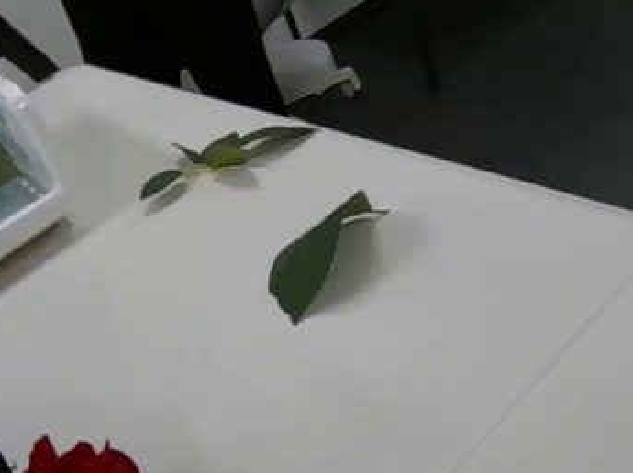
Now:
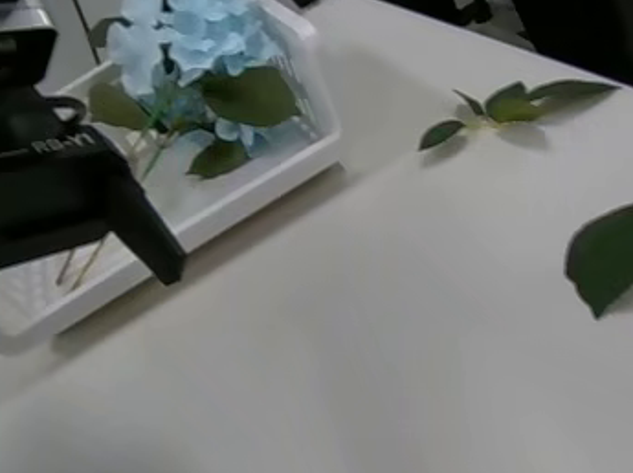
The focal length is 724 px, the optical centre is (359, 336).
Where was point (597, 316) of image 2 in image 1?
[295, 322]
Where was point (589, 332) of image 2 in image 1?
[290, 337]
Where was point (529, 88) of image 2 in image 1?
[240, 136]
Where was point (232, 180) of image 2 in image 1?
out of view
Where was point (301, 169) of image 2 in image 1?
[23, 226]
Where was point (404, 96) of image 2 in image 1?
[131, 154]
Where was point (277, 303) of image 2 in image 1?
[2, 357]
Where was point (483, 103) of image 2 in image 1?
[200, 152]
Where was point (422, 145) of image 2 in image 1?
[143, 194]
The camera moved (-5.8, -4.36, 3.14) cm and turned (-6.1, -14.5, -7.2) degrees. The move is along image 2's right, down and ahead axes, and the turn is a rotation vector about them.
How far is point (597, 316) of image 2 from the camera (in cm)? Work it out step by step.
Match in image 1: (295, 322)
Lens distortion: small
Corrected for the turn = (295, 322) rotated by (6.1, 14.5, 7.2) degrees = (487, 247)
Parallax in x = 487 − 597 = -110 px
Pixels from centre = 487 − 359 = 128 px
Depth = (focal length × move right − pixels from centre × move ahead) ÷ parallax = (724 × (-5.8) − 128 × 3.14) ÷ (-110) = (-4199.2 − 401.92) ÷ (-110) = -4601.12 ÷ (-110) = 41.8 cm
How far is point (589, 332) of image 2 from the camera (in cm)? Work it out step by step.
Match in image 1: (290, 337)
Lens distortion: small
Corrected for the turn = (290, 337) rotated by (6.1, 14.5, 7.2) degrees = (480, 262)
Parallax in x = 480 − 589 = -109 px
Pixels from centre = 480 − 359 = 121 px
Depth = (focal length × move right − pixels from centre × move ahead) ÷ parallax = (724 × (-5.8) − 121 × 3.14) ÷ (-109) = (-4199.2 − 379.94) ÷ (-109) = -4579.14 ÷ (-109) = 42.0 cm
